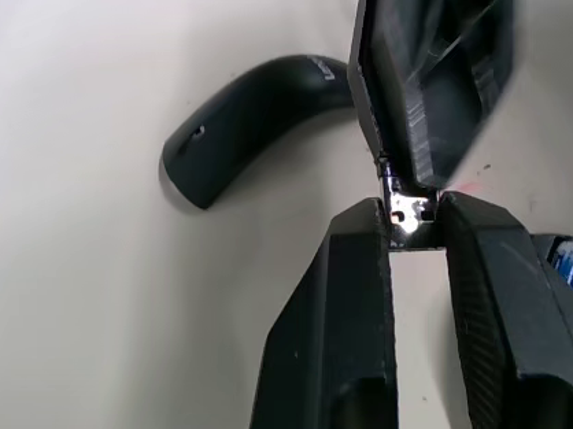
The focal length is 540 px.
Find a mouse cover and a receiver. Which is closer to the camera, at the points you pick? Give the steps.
Mouse cover: at (252, 125), depth ≈ 26.4 cm
Receiver: at (405, 211), depth ≈ 9.7 cm
Compare the depths: 9.7 < 26.4
Closer to the camera: receiver
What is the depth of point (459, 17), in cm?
10.3
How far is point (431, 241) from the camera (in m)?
0.10
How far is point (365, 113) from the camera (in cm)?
11.1
